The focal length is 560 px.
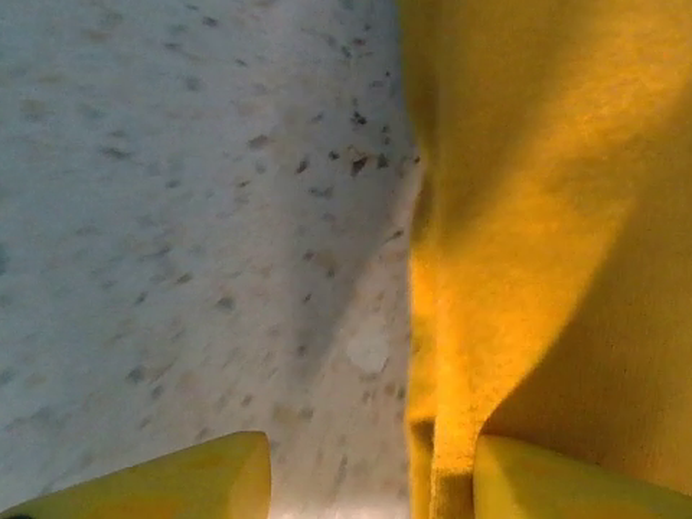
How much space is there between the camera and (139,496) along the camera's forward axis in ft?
0.231

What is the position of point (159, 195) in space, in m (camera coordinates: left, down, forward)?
(0.030, -0.010, 0.092)

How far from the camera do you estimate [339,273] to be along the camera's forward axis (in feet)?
0.311

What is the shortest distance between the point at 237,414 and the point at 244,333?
0.047 feet

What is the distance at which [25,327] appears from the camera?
94mm

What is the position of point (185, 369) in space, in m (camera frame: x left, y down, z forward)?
(0.027, 0.019, 0.096)

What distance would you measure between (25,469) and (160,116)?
65mm

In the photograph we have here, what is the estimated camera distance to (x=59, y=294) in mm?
93

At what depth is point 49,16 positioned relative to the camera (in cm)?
8.7

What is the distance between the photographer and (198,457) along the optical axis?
0.080 metres

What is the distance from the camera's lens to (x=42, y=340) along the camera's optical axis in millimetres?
94

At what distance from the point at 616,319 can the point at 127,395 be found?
0.270 feet

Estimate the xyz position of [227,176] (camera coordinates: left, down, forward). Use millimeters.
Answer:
(19, -13, 92)

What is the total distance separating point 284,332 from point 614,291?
5.5cm

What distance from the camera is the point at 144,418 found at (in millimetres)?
97

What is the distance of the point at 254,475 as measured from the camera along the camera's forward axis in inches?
3.30

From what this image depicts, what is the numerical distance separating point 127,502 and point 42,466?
3.8cm

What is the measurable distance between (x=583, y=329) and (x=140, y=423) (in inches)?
2.98
